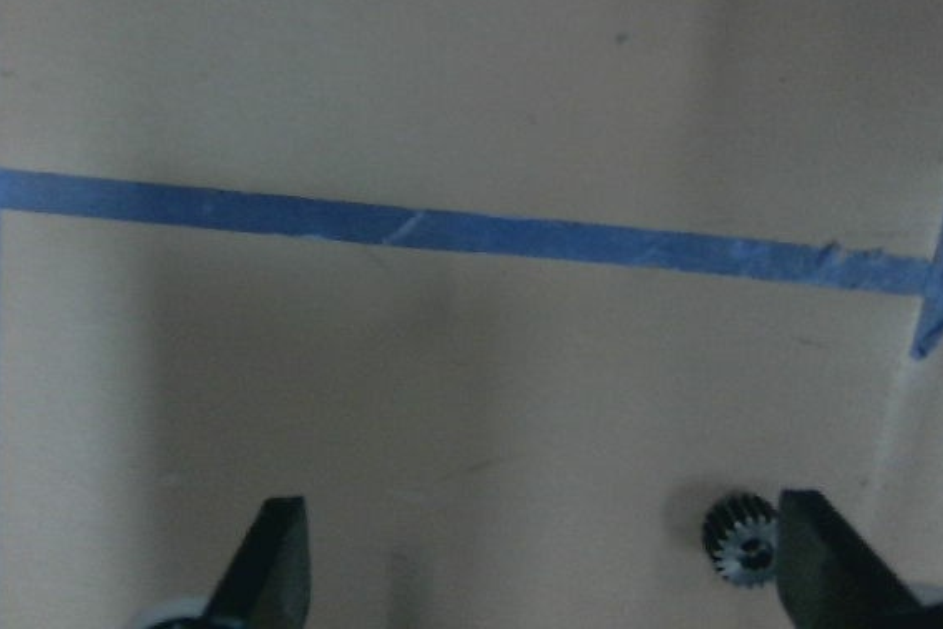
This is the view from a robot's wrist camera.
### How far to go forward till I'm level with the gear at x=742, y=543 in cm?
approximately 3.7 cm

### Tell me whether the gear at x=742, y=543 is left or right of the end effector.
right

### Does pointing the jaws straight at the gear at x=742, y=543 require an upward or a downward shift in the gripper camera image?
down

